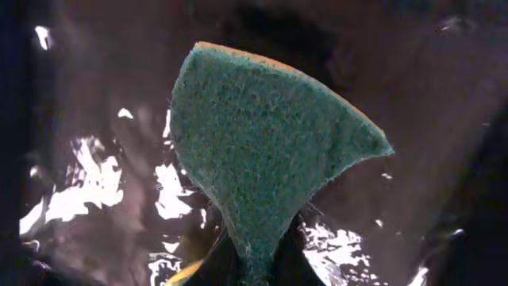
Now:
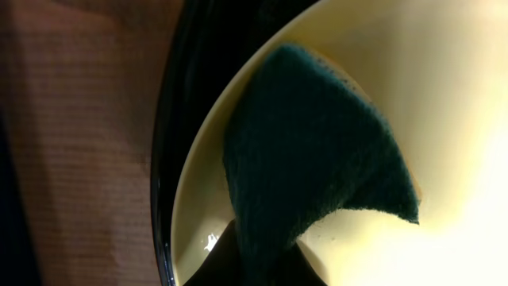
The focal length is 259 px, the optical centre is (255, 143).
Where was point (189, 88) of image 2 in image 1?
out of view
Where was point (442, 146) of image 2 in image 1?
out of view
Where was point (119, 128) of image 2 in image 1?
out of view
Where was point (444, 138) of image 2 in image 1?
out of view
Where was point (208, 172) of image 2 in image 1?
out of view
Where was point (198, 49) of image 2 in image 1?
out of view
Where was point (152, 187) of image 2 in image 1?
out of view
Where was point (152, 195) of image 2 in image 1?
out of view
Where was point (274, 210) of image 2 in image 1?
moved
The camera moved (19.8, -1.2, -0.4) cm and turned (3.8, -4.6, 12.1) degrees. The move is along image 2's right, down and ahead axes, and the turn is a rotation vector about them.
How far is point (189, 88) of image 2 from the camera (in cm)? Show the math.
In image 1: out of view, so can't triangulate
Depth ≈ 9.4 cm
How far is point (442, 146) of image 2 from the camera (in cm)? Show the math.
In image 1: out of view, so can't triangulate
Depth ≈ 10.3 cm
